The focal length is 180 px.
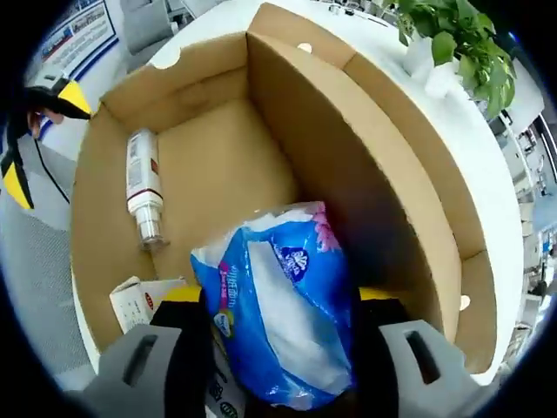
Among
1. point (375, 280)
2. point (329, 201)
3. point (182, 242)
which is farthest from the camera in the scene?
point (182, 242)

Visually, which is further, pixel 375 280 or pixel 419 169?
pixel 419 169

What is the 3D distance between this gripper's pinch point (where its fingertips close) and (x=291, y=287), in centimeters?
4.9

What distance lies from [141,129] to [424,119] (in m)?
0.30

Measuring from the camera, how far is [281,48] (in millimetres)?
102

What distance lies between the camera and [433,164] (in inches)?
5.59

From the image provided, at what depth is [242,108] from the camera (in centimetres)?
18.0

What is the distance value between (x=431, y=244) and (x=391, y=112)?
178mm

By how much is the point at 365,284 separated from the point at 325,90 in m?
0.12

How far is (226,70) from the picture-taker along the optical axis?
137 mm

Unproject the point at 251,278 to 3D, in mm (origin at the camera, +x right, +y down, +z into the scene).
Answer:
(-13, 33, 80)

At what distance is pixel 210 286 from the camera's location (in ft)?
0.30

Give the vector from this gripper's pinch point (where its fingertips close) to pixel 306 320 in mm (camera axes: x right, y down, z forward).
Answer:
(2, 1, -50)

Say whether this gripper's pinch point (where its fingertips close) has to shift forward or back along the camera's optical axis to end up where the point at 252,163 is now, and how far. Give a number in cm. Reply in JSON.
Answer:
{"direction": "forward", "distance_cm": 3.2}

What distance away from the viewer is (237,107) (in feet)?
0.59

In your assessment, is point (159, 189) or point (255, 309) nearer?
point (255, 309)

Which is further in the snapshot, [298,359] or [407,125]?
[407,125]

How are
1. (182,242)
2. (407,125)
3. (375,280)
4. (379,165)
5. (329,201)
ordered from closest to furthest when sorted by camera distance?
(379,165) < (375,280) < (329,201) < (182,242) < (407,125)

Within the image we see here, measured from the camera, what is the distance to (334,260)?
95 mm

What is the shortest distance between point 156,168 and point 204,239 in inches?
3.28

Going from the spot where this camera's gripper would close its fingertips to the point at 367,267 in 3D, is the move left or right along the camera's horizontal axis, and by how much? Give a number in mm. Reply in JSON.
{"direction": "right", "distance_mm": 41}

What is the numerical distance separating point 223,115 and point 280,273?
0.565 ft

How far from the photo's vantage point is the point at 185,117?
16.6 cm

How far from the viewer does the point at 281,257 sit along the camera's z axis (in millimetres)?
87

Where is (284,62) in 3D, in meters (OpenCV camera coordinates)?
(0.003, -0.091, 0.090)

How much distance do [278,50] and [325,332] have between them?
0.18 m

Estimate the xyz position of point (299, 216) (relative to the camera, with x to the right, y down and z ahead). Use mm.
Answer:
(11, 5, 100)
